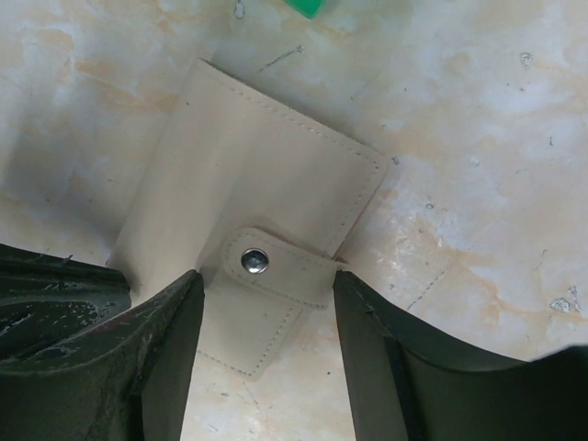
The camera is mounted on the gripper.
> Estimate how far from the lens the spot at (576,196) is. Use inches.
Approximately 5.9 in.
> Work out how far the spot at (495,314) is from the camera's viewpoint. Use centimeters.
Approximately 16.3 cm.
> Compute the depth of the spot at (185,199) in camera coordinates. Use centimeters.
Approximately 13.9 cm.
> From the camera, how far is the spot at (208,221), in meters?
Approximately 0.139 m.
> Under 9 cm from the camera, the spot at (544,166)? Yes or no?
No.
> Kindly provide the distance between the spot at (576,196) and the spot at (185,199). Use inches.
Approximately 5.7 in.
